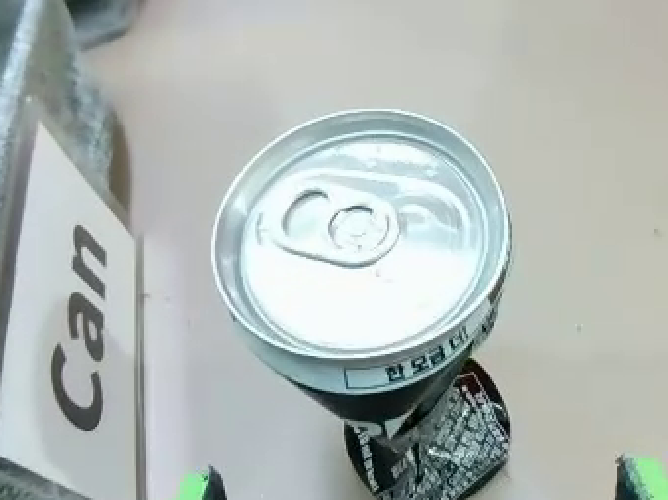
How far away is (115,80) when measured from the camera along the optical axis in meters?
0.339

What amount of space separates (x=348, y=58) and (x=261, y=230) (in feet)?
0.720

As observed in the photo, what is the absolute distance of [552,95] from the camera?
31.8 cm

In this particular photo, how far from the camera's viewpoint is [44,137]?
21.5 cm

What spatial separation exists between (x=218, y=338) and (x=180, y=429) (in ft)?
0.119

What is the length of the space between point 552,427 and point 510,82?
0.551 feet

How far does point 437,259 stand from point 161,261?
174 millimetres

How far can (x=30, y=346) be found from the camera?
0.181m

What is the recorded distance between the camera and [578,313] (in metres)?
0.255

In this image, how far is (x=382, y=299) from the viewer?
0.125 metres

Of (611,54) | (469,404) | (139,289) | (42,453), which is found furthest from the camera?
(611,54)

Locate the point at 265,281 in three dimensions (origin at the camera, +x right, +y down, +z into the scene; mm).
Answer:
(-13, 6, 131)

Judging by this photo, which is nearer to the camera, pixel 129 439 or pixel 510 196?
pixel 129 439

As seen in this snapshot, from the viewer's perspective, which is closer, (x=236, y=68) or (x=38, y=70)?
(x=38, y=70)

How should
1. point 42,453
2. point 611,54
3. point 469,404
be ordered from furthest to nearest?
point 611,54 → point 469,404 → point 42,453

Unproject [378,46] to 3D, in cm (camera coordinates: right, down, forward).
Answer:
(2.0, -9.9, 34.1)

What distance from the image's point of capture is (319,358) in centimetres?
12.0

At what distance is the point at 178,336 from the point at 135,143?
0.333 ft

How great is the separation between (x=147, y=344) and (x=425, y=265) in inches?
6.32

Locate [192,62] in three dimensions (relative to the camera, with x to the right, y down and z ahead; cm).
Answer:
(-7.0, -9.2, 34.0)

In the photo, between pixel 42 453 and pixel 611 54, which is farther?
pixel 611 54

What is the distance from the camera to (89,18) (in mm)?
348

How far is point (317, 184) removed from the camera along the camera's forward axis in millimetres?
137
